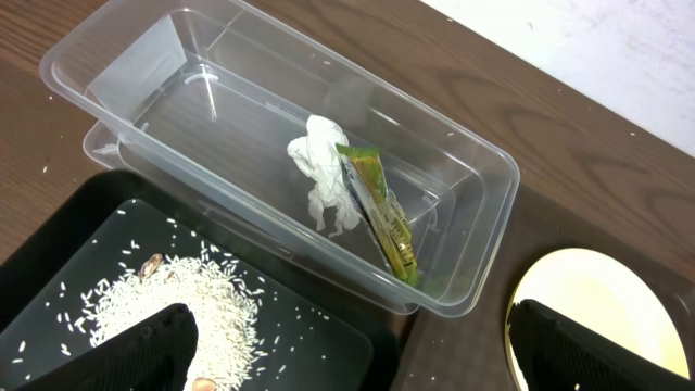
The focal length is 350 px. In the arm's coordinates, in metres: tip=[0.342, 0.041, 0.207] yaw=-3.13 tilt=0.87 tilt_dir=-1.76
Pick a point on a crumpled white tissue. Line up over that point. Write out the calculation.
Crumpled white tissue: pixel (324, 173)
Spot straight below the gripper: (287, 333)
Gap right in the image ≈ 0.019 m
Gap up in the image ≈ 0.129 m
Image right, in the arm's axes = (cos(yaw), sin(yaw)) = (cos(-3.13), sin(-3.13)) = (-1.000, -0.012)
Image up, in the arm's axes = (-sin(yaw), cos(yaw)) = (0.012, -1.000)
Move = gap right * image right + gap up * image up = 0.019 * (-1.000, -0.012) + 0.129 * (0.012, -1.000) = (-0.017, -0.129) m
Goal = tip + move = (0.342, 0.041) + (-0.017, -0.129) = (0.325, -0.088) m
Length of the move = sqrt((-0.017)^2 + (-0.129)^2) = 0.130 m
Lined up before the move (within 0.02 m)? 0.130 >= 0.02, so no
